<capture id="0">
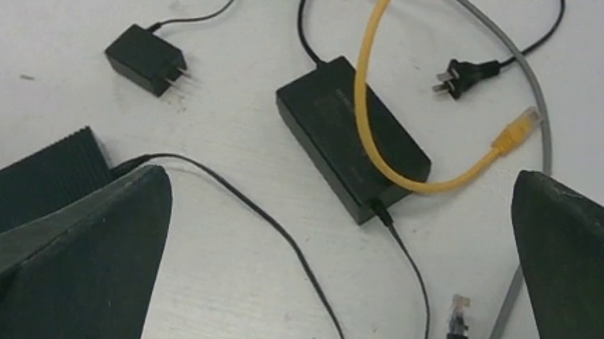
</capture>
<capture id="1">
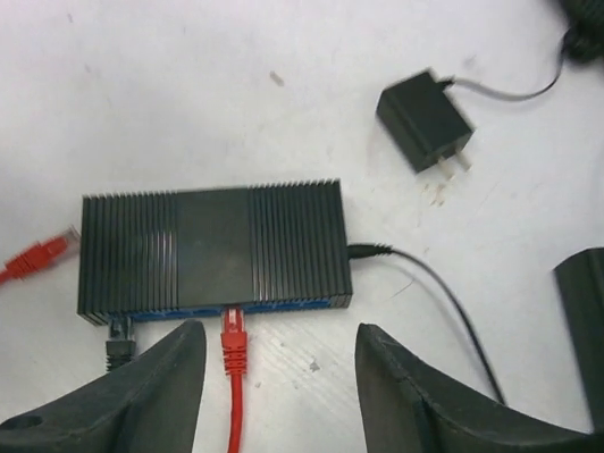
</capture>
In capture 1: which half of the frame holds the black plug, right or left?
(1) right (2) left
1

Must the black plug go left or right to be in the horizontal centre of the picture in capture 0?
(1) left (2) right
2

